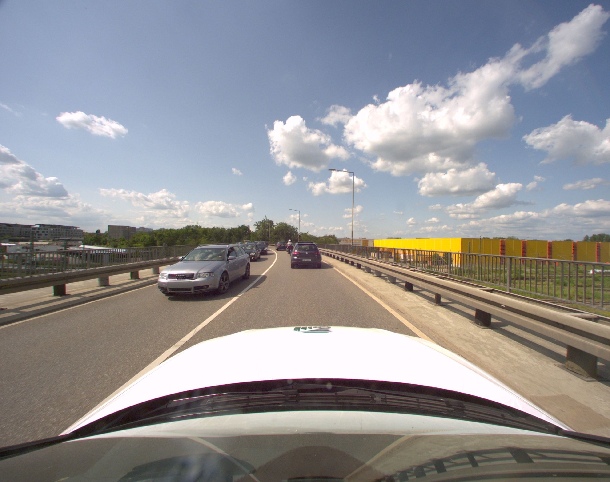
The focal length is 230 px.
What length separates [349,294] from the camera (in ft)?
21.4

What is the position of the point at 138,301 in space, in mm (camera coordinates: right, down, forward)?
(-4619, 1640, 6172)

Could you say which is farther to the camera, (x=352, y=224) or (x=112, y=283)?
(x=352, y=224)

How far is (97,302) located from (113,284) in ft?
7.31

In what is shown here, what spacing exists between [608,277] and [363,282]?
17.5 feet

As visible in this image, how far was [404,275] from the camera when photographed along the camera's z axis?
6.15m

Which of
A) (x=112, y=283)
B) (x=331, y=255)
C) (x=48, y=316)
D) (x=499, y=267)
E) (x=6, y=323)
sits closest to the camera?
(x=6, y=323)

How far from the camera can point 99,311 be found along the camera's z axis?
5412mm

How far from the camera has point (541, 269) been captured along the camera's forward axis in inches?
216

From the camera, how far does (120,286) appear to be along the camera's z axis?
783cm

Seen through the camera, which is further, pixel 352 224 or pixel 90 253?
pixel 352 224

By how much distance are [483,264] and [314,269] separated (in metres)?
7.33

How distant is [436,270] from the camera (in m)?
9.61

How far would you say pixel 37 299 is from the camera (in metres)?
5.83

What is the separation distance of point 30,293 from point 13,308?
1689mm

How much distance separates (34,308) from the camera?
5193 millimetres

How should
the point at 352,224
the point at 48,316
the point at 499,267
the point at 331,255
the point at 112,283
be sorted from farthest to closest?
the point at 352,224 → the point at 331,255 → the point at 112,283 → the point at 499,267 → the point at 48,316

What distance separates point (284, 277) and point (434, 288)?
6.21m

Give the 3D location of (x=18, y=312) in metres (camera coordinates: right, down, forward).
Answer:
(-6.36, 1.56, 4.99)

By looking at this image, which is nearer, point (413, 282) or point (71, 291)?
point (413, 282)

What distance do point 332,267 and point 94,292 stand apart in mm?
10085

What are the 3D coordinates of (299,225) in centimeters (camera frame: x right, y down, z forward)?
(-221, -332, 5310)

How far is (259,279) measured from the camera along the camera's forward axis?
9470mm
